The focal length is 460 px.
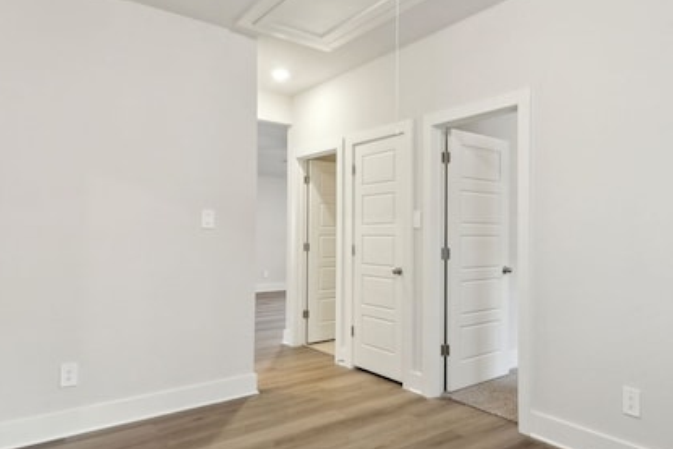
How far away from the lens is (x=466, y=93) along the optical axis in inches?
124

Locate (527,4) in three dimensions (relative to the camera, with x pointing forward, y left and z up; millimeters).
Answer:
(2748, -1166, 1323)

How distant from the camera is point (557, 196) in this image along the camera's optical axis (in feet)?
8.31

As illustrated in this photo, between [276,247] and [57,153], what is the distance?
25.3 feet

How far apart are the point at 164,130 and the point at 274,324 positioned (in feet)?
12.2

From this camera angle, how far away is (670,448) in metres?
1.92

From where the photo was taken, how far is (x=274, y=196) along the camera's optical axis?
1053cm

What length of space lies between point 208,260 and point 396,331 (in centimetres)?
153

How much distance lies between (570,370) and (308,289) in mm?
3211

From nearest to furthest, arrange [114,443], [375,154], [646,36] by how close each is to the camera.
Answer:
[646,36]
[114,443]
[375,154]

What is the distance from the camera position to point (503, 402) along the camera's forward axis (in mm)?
3078

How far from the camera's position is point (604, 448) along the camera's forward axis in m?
2.18

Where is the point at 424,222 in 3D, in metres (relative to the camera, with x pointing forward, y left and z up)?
(3.42, -0.68, 0.01)

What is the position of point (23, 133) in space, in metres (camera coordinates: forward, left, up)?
(2.96, 1.75, 0.50)

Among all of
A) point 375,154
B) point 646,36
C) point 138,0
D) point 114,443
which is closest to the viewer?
point 646,36

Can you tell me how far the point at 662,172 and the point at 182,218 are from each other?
295 centimetres

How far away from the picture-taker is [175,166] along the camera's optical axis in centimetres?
339

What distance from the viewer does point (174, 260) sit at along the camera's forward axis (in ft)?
11.0

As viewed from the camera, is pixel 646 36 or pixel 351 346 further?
pixel 351 346

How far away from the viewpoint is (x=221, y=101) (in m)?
3.59

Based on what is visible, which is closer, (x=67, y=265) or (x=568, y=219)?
(x=568, y=219)

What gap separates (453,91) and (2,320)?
3.09 m

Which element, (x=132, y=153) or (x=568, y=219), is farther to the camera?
(x=132, y=153)
